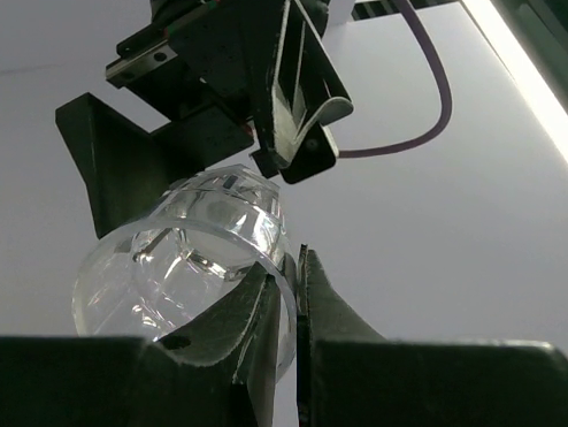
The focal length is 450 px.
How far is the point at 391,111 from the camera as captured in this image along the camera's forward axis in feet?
2.943

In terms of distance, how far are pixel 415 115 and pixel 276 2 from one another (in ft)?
2.536

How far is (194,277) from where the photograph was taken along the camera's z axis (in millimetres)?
159

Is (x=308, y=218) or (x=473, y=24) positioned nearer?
(x=308, y=218)

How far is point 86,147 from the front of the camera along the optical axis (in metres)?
0.202

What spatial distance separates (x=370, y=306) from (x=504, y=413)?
714mm

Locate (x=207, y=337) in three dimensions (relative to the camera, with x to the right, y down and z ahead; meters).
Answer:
(-0.013, 0.021, 0.077)

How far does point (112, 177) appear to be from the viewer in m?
0.204

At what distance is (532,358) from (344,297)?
0.702 meters

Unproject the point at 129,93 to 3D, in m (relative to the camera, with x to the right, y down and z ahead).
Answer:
(-0.277, -0.215, 0.818)

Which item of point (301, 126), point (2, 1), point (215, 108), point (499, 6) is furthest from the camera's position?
point (499, 6)

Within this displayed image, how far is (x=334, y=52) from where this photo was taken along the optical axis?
940 millimetres

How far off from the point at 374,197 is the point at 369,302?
19.1 cm

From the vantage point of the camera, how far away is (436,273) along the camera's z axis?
0.763m

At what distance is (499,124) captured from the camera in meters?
0.932

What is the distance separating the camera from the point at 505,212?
33.02 inches

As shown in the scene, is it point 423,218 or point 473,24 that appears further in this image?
point 473,24

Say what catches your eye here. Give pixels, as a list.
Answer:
- glass wall (176, 261)
